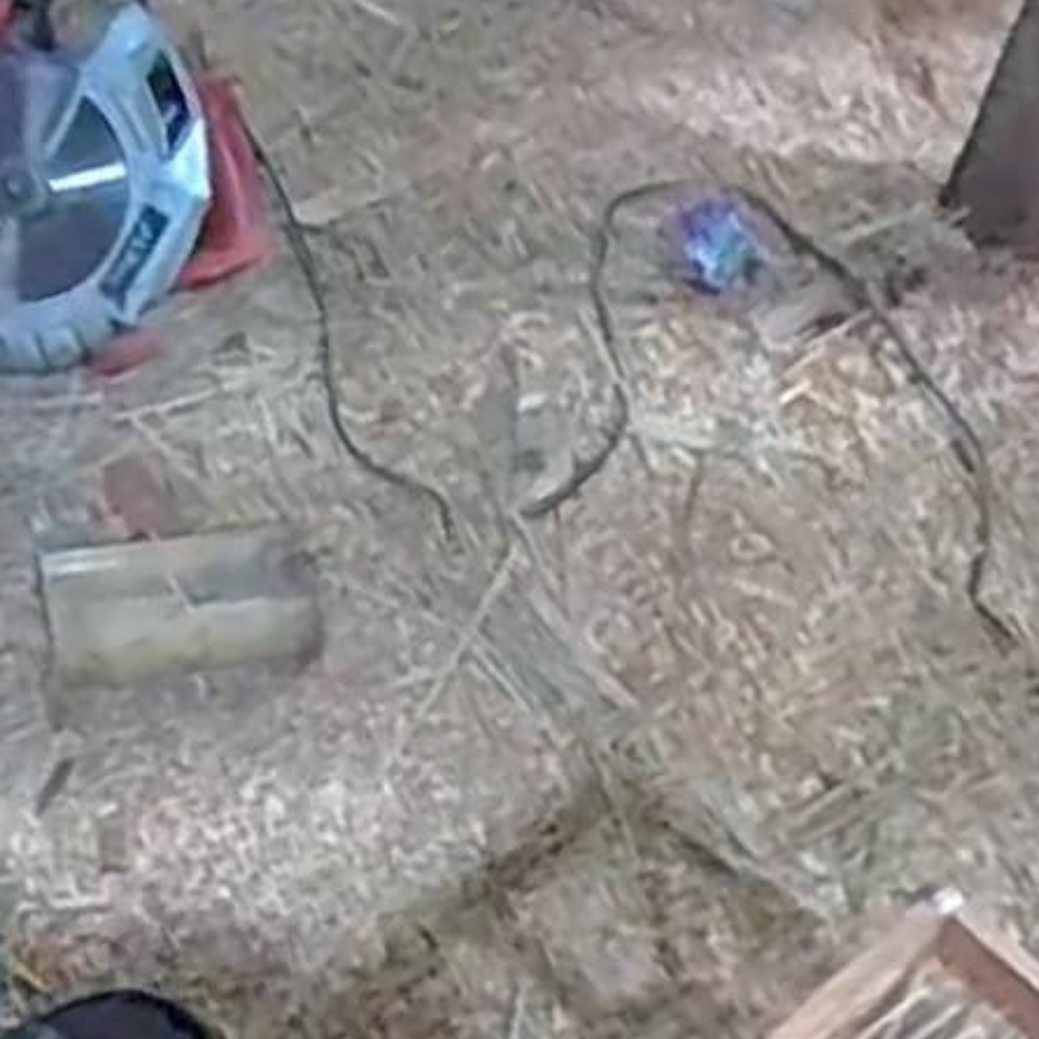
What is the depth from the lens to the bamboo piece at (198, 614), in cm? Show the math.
Edges: (44, 623), (317, 586)
Real size across the line of sight ≈ 16.3 cm
Size in pixels = √((317 - 44)² + (623 - 586)²) = 275 px
Focal length ≈ 1770 px
Distance from the camera = focal length · real size / size in pixels = 1770 · 16.3 / 275 = 104.9 cm
